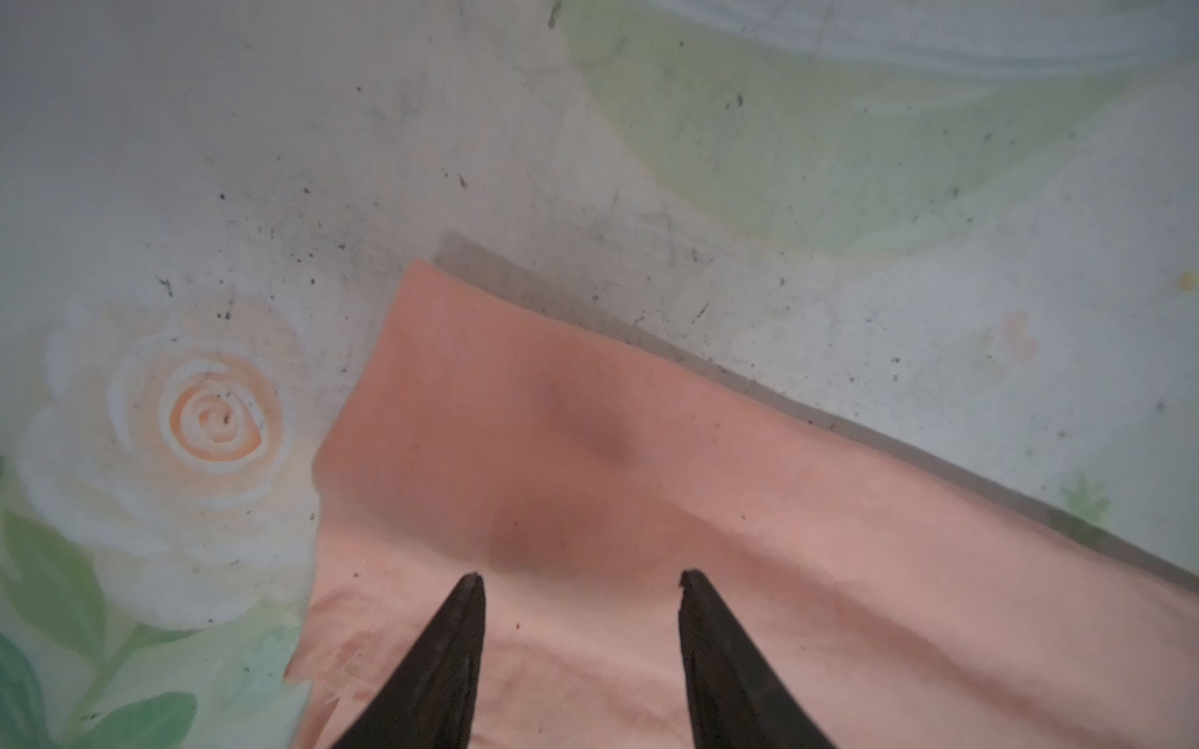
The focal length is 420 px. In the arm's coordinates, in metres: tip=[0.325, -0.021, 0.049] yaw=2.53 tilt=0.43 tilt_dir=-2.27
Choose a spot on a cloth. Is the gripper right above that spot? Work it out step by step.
Cloth: pixel (556, 430)
Going straight down, the gripper lands at: (577, 531)
Gap right in the image: about -0.007 m
Gap up in the image: about 0.029 m
Image right, in the arm's axes = (cos(yaw), sin(yaw)) = (cos(2.53), sin(2.53)) = (-0.819, 0.574)
Image up, in the arm's axes = (-sin(yaw), cos(yaw)) = (-0.574, -0.819)
Move = gap right * image right + gap up * image up = -0.007 * (-0.819, 0.574) + 0.029 * (-0.574, -0.819) = (-0.011, -0.028) m
Target = tip + move = (0.325, -0.021) + (-0.011, -0.028) = (0.314, -0.049) m
Distance to move = sqrt((-0.011)^2 + (-0.028)^2) = 0.030 m
Lined up (within 0.02 m)? 0.030 >= 0.02, so no
